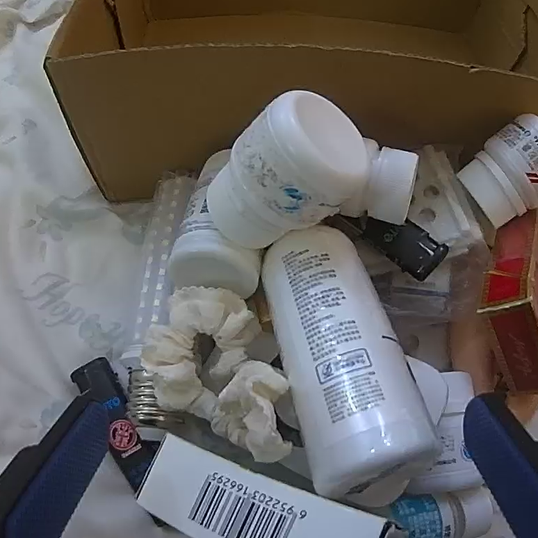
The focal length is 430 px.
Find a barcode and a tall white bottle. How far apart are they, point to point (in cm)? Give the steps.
Barcode: at (263, 527), depth ~ 10.5 cm
Tall white bottle: at (345, 360), depth ~ 12.3 cm
Offset across the image ~ 5.2 cm
Depth offset = 12.3 - 10.5 = 1.8 cm
Total distance = sqrt(offset across the image**2 + depth offset**2) = sqrt(5.2**2 + 1.8**2) = 5.5 cm
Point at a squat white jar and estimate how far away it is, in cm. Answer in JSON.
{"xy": [286, 174], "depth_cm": 12.1}
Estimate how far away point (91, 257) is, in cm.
20.0
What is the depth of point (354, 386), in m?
0.119
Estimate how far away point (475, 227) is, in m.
0.180
